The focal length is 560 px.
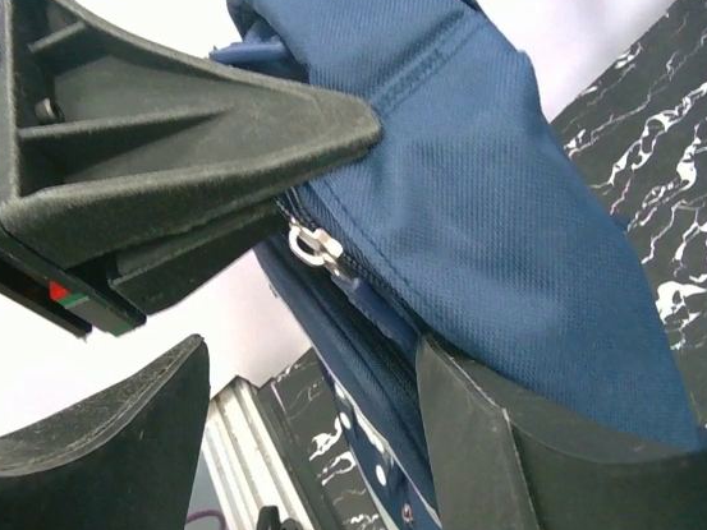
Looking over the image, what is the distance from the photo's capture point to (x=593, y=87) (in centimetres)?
67.5

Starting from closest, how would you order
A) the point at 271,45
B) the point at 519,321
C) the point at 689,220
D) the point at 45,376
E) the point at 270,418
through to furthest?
1. the point at 519,321
2. the point at 271,45
3. the point at 689,220
4. the point at 45,376
5. the point at 270,418

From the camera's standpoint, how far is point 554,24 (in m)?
0.662

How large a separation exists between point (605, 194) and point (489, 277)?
0.523 meters

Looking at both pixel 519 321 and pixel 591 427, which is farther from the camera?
pixel 519 321

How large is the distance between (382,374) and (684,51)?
2.138 feet

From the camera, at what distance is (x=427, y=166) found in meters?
0.120

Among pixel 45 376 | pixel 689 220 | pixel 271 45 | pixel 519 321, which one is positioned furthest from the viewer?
pixel 45 376

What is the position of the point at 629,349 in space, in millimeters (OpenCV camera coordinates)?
(58, 18, 119)

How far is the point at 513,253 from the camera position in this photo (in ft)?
0.376

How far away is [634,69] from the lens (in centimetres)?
65.4

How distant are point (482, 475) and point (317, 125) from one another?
0.079 metres

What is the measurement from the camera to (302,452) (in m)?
0.598

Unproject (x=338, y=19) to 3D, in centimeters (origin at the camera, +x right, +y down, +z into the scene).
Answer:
(-0.4, -5.9, 13.4)

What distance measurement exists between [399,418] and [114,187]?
92 mm

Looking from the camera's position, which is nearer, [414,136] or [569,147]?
[414,136]

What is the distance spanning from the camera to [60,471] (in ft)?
0.199

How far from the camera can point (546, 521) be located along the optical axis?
0.067 m

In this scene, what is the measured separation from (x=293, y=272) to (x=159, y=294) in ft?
0.132

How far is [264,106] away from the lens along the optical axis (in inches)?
5.11

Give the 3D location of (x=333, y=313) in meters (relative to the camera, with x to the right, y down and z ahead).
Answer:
(-0.006, 0.014, 0.161)

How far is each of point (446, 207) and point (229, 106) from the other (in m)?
0.057

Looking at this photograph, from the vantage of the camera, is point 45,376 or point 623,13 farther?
point 623,13
